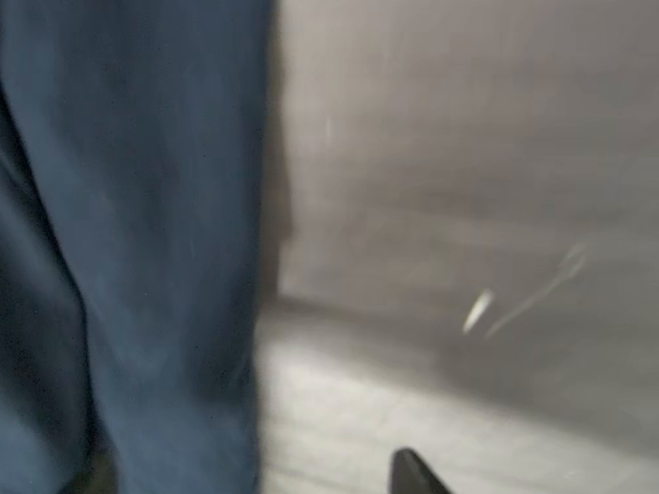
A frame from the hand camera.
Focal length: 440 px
At what distance from the camera does the spot at pixel <200, 102> appear?
Roughly 9.5 centimetres.

How far away does the spot at pixel <59, 400> sit from the point where this was shot?
Roughly 12.9 centimetres.

Tell me the distance from the viewpoint to the spot at pixel <639, 268>.
Roughly 9.8 centimetres.

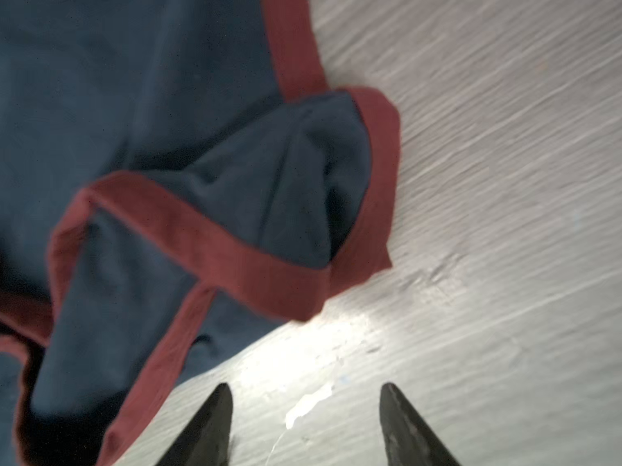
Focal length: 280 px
At what distance from the camera does the spot at pixel <600, 190> appear?
Roughly 9.6 centimetres.

How far away does the spot at pixel <261, 109> sit from the point where this was shot?
Roughly 10.6 centimetres.

Tell me the distance from the viewpoint to the spot at pixel <431, 109>.
Roughly 9.9 centimetres.

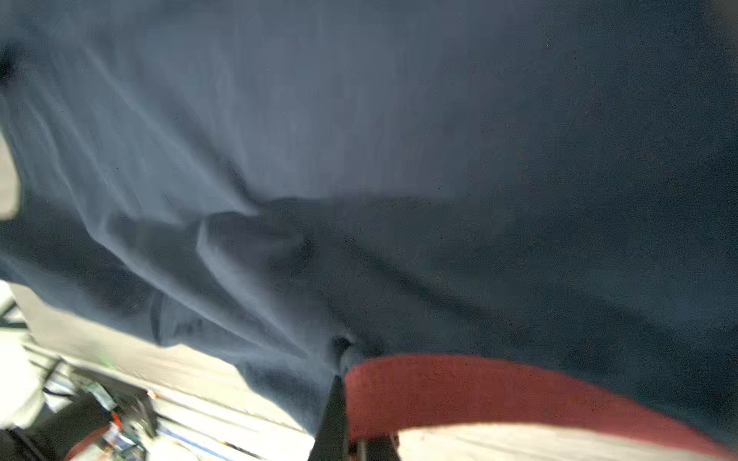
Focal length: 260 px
At what distance from the camera does the spot at pixel <205, 98> appear?
Roughly 13.9 centimetres.

How far away does the spot at pixel <583, 64> sit from the point where this was shot?
Roughly 8.4 centimetres.

Tell me the distance from the viewpoint to the spot at pixel <59, 198>.
Roughly 24.1 centimetres.

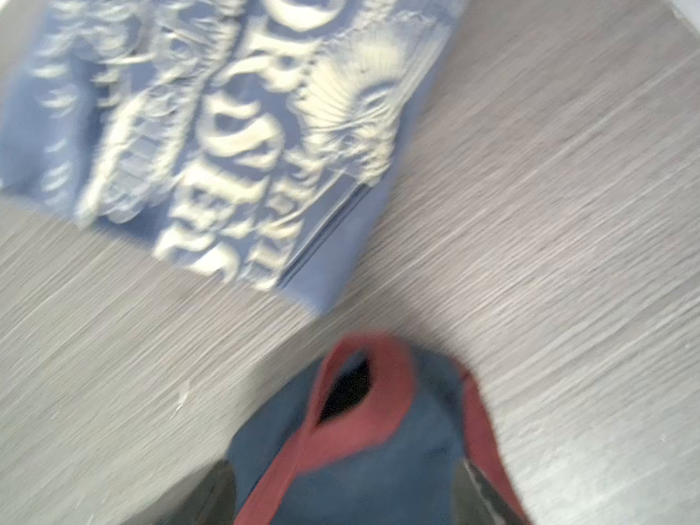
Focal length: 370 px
At what distance from the camera does the spot at pixel <591, 106> appear?
Roughly 18.0 centimetres.

How far away does the spot at pixel <462, 172> sit from the point where this was shot?
Roughly 19.3 centimetres.

Tell me the distance from the viewpoint to the spot at pixel <456, 503>.
Roughly 9.1 centimetres.

